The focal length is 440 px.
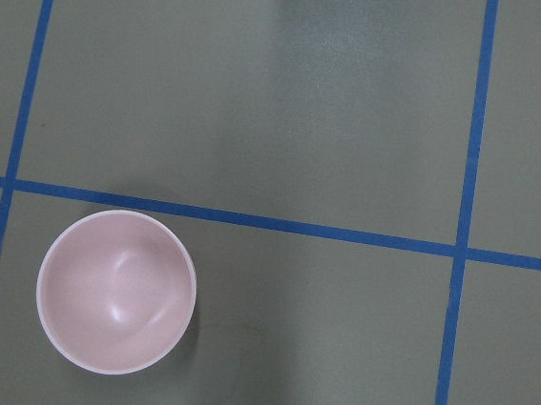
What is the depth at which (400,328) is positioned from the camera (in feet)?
1.21

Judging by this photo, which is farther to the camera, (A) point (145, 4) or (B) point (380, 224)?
(A) point (145, 4)

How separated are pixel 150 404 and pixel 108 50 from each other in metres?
0.32

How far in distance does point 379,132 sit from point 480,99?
0.09 m

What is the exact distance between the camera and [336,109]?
1.265 feet

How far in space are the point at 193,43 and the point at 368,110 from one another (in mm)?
168

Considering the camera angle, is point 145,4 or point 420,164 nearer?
point 420,164

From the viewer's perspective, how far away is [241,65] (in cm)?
39.4

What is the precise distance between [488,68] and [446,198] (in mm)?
121

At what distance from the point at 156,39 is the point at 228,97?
0.09 meters

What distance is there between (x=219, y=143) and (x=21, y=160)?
0.593ft

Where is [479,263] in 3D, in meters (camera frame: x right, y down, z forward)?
(0.177, 0.052, 0.369)

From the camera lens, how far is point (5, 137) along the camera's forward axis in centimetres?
40.4

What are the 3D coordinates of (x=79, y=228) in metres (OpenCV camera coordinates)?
(-0.148, 0.020, 0.346)

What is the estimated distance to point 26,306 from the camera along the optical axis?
1.291ft

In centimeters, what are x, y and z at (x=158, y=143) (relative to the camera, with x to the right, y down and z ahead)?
(-9.9, -5.3, 39.5)

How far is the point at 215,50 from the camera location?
396 millimetres

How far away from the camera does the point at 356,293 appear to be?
0.37 metres

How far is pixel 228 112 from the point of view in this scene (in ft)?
1.29

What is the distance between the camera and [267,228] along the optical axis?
0.38 metres
